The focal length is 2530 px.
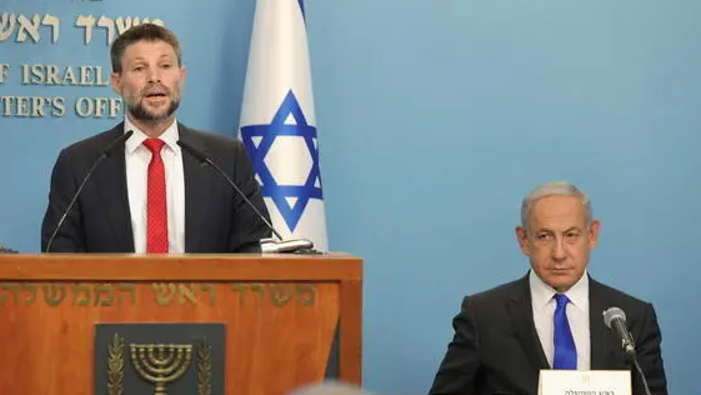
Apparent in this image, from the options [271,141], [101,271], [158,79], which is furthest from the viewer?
[271,141]

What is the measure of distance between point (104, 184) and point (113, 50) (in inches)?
31.5

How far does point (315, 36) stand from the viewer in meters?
11.3

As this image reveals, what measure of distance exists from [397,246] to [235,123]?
95cm

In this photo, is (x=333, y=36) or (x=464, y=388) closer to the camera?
(x=464, y=388)

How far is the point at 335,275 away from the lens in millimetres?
5121

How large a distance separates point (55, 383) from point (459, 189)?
22.0 ft

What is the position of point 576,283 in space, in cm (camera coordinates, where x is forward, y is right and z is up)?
(830, 74, -28)

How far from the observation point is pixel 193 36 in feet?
36.4

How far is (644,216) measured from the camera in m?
11.7

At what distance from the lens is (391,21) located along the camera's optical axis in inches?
449

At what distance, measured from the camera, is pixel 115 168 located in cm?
728

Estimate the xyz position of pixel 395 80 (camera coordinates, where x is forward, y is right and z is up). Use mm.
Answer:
(11422, 203, 527)

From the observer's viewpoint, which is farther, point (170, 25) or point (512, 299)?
point (170, 25)

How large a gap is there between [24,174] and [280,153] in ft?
3.88

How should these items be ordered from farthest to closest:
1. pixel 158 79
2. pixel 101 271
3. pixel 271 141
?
1. pixel 271 141
2. pixel 158 79
3. pixel 101 271

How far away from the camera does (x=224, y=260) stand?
16.6ft

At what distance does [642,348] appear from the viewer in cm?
823

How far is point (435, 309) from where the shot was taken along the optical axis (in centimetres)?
1154

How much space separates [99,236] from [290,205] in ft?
11.0

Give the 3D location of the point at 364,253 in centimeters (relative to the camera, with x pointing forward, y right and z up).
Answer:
(1138, 6, -25)

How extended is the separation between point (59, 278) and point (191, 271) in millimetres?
264

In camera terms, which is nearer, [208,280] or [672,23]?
[208,280]
